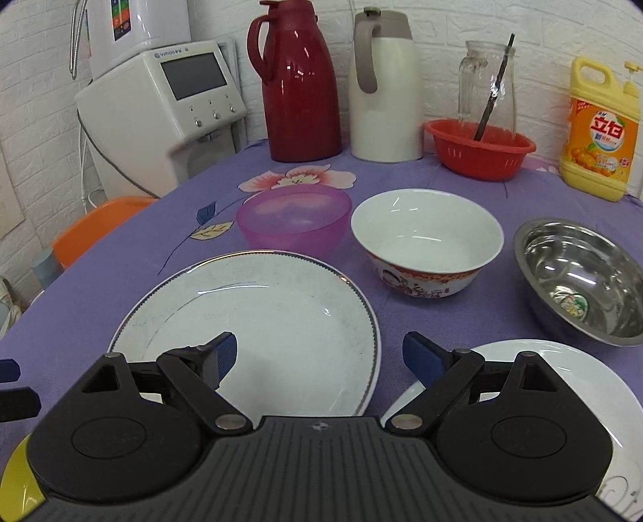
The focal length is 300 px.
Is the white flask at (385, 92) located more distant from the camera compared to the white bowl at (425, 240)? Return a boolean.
true
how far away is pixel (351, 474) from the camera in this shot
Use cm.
Pixel (351, 474) sits about 4.2 cm away.
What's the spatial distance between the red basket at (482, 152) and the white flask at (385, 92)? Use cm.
Best guess: 16.5 cm.
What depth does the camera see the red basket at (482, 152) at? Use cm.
Approximately 34.8 cm.
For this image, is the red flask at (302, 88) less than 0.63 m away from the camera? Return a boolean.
true
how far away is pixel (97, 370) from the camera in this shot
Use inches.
Estimated at 2.6 in.
